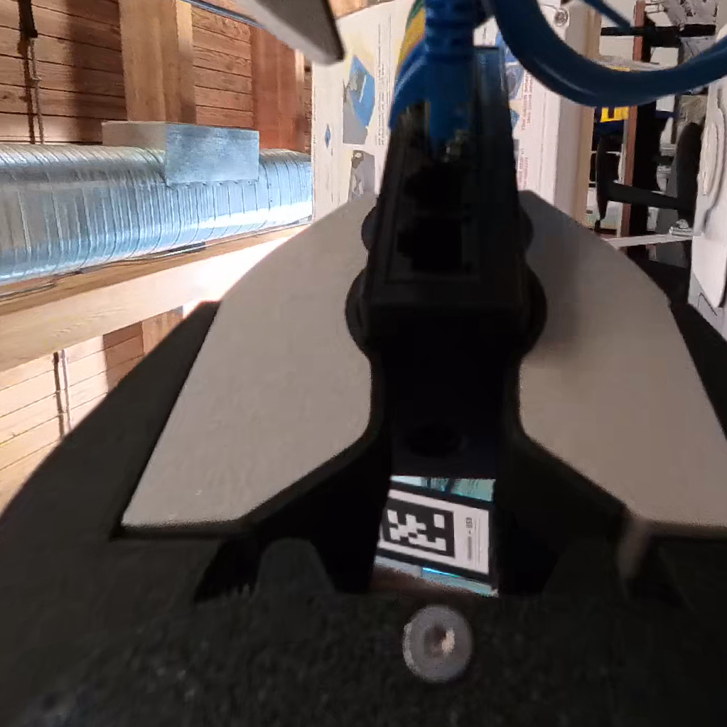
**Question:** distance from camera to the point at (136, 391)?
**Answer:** Roughly 8.5 centimetres from the viewpoint.

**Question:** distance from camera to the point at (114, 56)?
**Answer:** Roughly 315.3 centimetres from the viewpoint.

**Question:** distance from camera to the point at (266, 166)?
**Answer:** Roughly 316.0 centimetres from the viewpoint.

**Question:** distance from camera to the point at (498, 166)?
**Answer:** Roughly 9.3 centimetres from the viewpoint.

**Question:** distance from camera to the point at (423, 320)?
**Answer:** Roughly 8.0 centimetres from the viewpoint.

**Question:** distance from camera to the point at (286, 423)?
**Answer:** Roughly 7.8 centimetres from the viewpoint.

